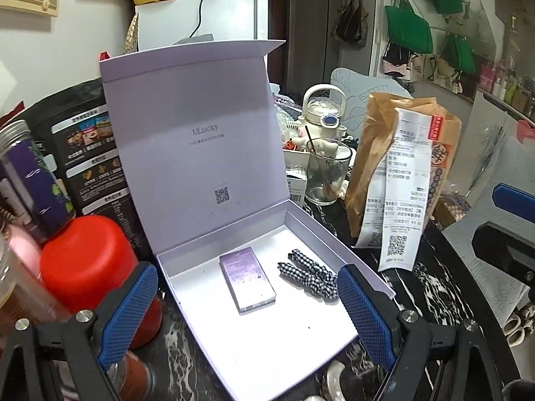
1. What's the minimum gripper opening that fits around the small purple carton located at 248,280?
0.053m
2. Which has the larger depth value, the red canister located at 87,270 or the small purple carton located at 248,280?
the small purple carton
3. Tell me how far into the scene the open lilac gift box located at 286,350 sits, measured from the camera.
0.250m
